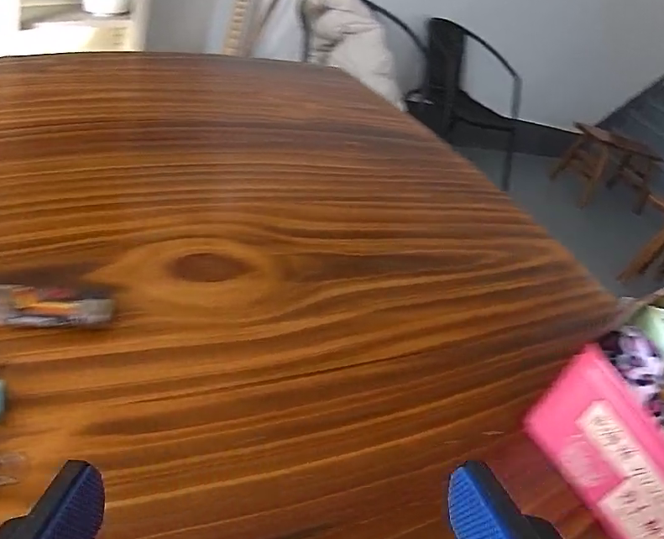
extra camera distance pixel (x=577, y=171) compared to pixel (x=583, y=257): 0.97 meters
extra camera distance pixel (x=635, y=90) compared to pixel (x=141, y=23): 2.03 meters
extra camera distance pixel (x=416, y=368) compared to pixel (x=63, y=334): 0.05 meters
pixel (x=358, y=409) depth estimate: 0.23 meters
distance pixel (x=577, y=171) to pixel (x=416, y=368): 3.43 meters
